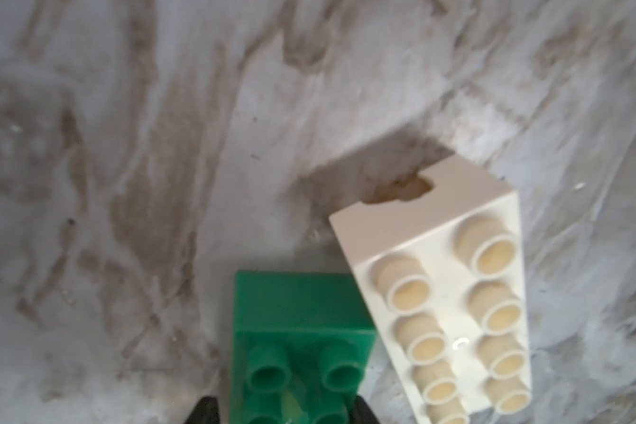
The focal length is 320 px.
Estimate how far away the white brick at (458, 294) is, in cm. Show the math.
Real size: about 3.1 cm
Endpoints: (378, 330), (523, 267)
Size in pixels = sqrt((523 - 378)^2 + (330 - 267)^2) = 158 px
Distance = focal length * real size / size in pixels = 320 * 3.1 / 158 = 6.3 cm
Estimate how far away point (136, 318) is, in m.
0.086
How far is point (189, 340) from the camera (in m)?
0.092
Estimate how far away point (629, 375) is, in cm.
12.5
